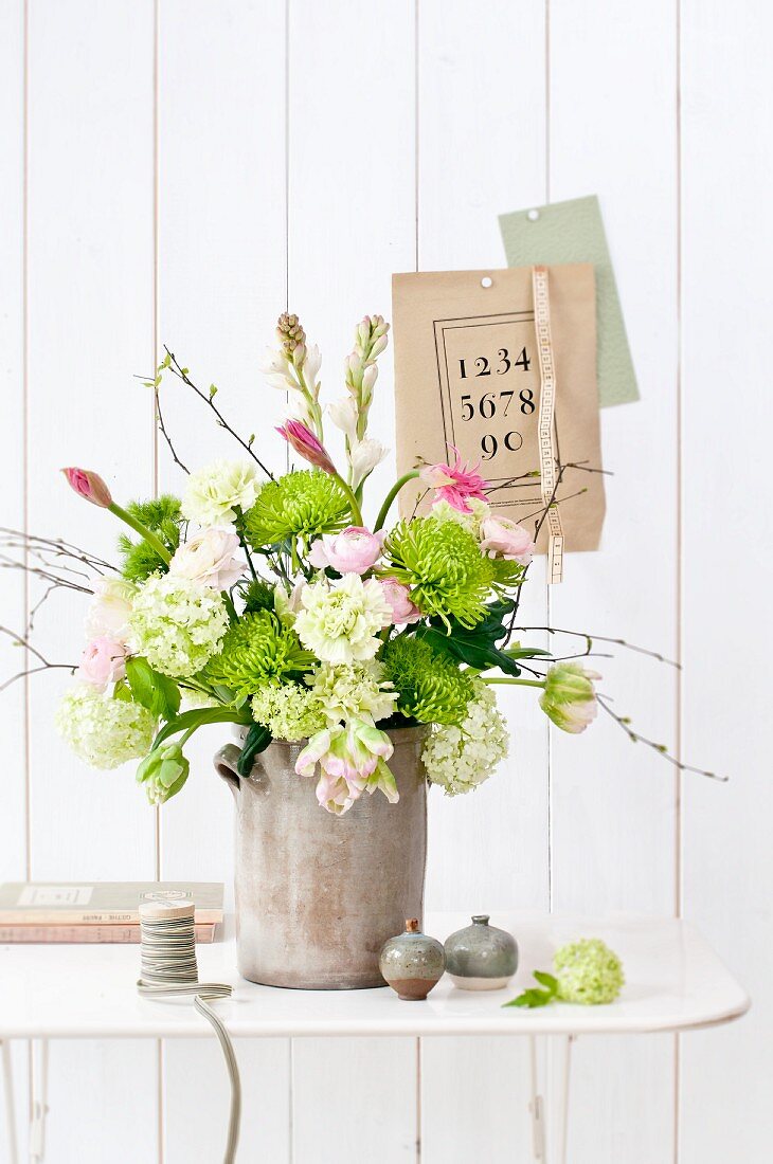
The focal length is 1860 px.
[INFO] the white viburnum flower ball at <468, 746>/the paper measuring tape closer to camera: white viburnum flower ball
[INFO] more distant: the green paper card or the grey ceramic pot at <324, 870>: green paper card
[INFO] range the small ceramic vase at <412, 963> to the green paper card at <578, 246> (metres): 0.84
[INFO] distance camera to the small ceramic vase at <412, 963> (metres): 1.54
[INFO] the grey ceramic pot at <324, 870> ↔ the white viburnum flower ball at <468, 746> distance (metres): 0.16
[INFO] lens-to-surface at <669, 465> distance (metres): 2.00
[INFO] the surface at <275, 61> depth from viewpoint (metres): 2.01
